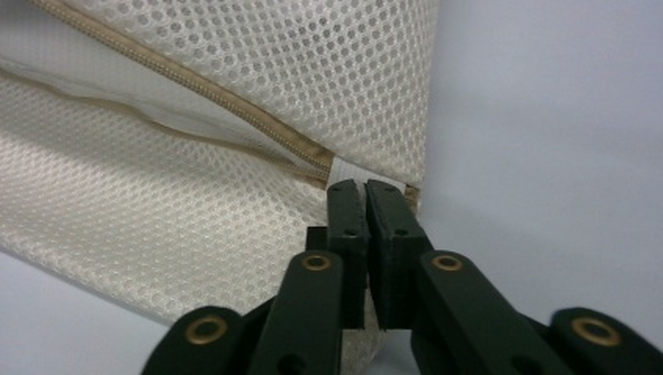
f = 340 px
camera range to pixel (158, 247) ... 10.8 centimeters.
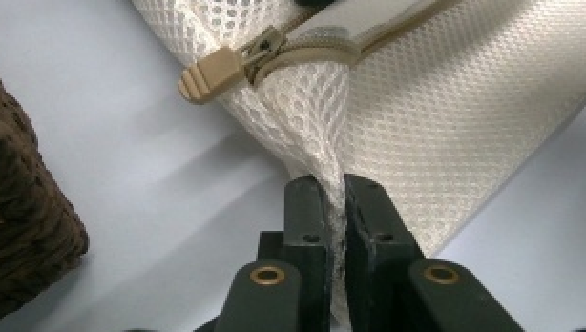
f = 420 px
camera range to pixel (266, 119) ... 9.3 centimeters.
